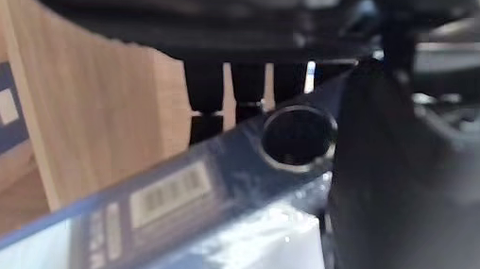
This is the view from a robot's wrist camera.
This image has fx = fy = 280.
**I need the length of the white label seen at (x=152, y=202). Use cm.**
2.4

**Grasp planning: width of the white label seen at (x=152, y=202) (cm)?**
1.0

